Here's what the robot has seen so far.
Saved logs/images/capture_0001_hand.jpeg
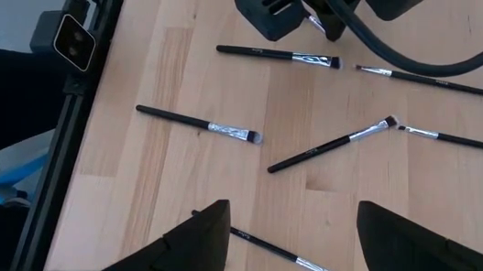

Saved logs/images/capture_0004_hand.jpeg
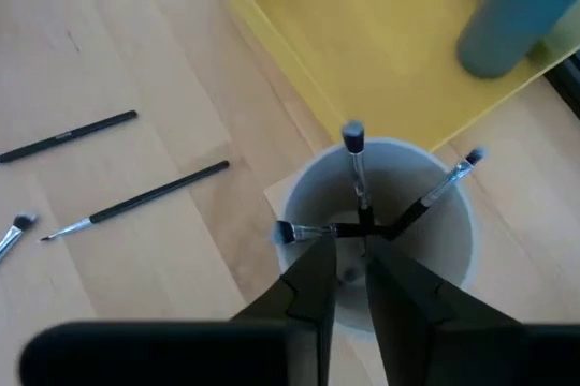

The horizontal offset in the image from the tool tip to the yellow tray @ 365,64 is 2.5 centimetres to the right.
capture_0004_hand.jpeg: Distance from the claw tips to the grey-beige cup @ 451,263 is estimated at 5.9 centimetres.
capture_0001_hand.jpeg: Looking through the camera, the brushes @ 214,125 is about 29.8 centimetres away.
